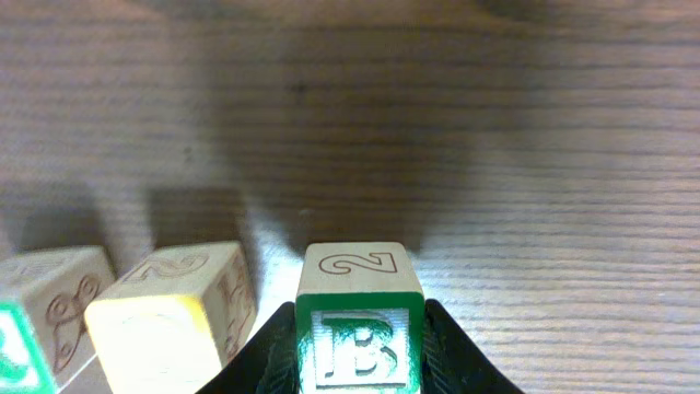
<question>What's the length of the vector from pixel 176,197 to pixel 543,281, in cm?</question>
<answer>I get 11.9 centimeters.</answer>
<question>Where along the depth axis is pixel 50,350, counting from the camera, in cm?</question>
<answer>9.2 centimeters.</answer>
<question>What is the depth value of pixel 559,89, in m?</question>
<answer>Estimated at 0.097 meters.</answer>
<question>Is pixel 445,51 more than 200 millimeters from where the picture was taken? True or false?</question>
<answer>False.</answer>
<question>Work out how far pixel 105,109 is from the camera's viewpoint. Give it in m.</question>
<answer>About 0.100 meters.</answer>
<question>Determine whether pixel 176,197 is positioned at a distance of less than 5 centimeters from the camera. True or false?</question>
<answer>False.</answer>
